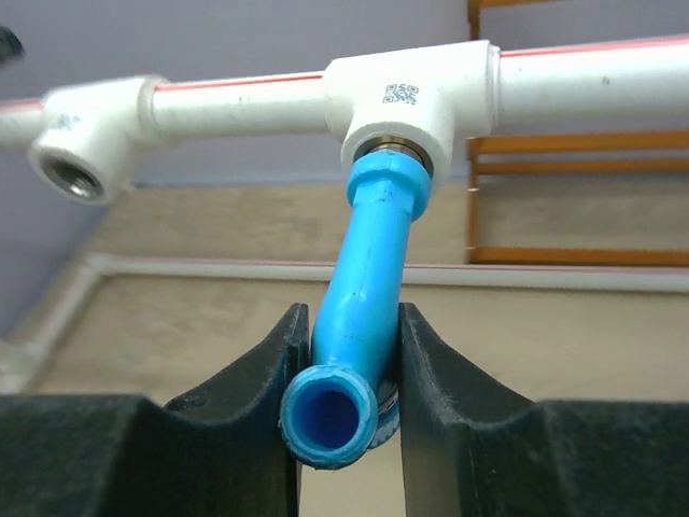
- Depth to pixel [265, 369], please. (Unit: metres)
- 0.092 metres, roughly.
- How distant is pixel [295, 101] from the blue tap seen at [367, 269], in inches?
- Estimated: 3.7 inches.
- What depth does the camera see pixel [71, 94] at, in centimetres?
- Estimated at 22.1 centimetres.
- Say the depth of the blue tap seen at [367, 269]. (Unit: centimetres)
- 12.5 centimetres from the camera.
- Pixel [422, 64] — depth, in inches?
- Its depth is about 6.7 inches.
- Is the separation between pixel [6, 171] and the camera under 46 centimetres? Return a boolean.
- false
